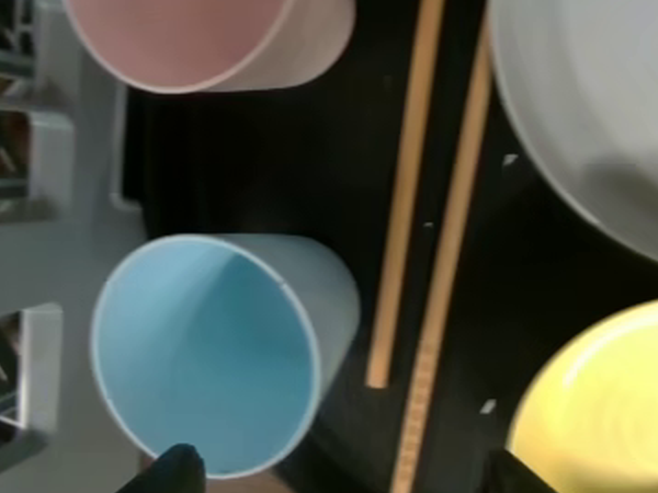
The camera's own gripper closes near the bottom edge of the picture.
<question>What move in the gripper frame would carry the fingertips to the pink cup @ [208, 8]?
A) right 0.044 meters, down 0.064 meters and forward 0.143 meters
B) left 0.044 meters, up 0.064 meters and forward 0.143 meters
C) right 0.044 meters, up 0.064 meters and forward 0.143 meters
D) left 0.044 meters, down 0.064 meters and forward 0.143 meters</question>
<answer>B</answer>
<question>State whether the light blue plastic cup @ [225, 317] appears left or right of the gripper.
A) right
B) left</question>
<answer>B</answer>
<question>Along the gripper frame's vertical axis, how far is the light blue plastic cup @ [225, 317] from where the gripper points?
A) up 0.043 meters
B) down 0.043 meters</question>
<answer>B</answer>
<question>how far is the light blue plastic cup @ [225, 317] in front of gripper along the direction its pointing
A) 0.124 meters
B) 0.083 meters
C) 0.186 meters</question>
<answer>A</answer>
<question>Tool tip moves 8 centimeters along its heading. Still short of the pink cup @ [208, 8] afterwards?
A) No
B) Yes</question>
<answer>B</answer>
